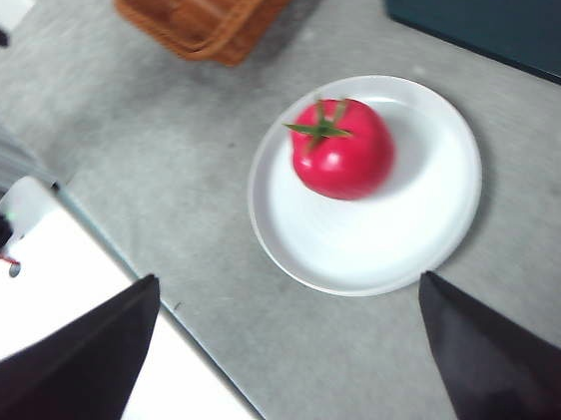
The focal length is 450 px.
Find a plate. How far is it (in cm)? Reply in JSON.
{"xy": [368, 245], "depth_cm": 34.6}
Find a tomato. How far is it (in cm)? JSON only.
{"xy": [342, 143], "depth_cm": 31.6}
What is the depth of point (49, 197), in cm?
51.9
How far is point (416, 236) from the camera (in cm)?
33.4
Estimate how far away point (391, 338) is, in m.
0.319
